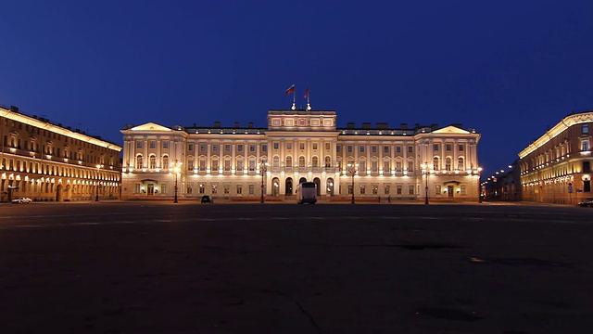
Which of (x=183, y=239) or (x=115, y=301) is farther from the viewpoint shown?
(x=183, y=239)

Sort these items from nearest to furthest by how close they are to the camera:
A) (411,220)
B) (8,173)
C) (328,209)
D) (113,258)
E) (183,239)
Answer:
(113,258), (183,239), (411,220), (328,209), (8,173)

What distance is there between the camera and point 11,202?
64.1 m

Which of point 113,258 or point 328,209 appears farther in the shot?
point 328,209

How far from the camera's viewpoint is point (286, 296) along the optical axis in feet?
20.2

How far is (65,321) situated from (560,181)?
8652cm

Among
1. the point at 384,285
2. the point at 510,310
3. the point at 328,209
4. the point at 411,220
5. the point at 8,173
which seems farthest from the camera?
the point at 8,173

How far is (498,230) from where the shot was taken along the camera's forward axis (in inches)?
692

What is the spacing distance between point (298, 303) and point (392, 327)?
135 centimetres

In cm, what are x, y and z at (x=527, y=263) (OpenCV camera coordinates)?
(454, 190, 908)

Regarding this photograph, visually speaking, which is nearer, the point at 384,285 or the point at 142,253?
the point at 384,285

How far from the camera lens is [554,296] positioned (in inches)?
245

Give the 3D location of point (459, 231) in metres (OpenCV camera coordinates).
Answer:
(6.00, 2.38, 17.08)

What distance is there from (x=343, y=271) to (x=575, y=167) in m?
75.0

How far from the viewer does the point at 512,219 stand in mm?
25969

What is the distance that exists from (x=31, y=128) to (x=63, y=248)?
249 feet

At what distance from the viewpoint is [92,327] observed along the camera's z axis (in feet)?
15.8

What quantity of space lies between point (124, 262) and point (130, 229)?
8386mm

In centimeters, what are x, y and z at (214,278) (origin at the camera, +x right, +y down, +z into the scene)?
(-130, 177, 734)

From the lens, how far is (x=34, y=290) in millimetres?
6418

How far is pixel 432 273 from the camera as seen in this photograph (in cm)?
796

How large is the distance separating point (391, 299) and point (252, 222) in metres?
15.7

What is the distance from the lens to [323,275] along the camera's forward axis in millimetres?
7719
